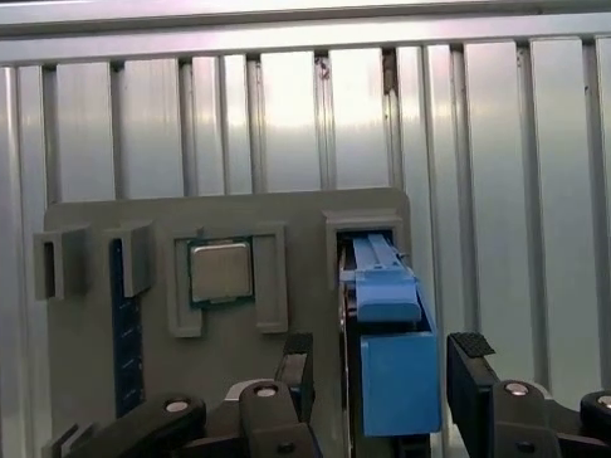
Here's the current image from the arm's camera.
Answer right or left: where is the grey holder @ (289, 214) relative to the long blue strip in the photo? right
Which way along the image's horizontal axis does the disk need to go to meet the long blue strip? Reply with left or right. left
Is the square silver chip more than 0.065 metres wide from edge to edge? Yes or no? no
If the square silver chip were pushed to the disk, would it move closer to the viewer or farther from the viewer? closer
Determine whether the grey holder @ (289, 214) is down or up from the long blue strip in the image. up
